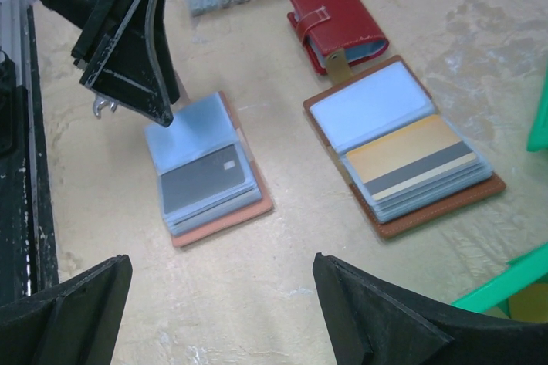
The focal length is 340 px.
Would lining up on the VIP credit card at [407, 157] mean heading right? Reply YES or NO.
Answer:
YES
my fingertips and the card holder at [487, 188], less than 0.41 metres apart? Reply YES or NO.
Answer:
YES
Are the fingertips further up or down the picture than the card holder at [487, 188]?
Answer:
down
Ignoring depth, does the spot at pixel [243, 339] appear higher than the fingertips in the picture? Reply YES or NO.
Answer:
NO
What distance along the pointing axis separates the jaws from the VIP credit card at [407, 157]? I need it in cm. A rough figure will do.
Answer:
13 centimetres
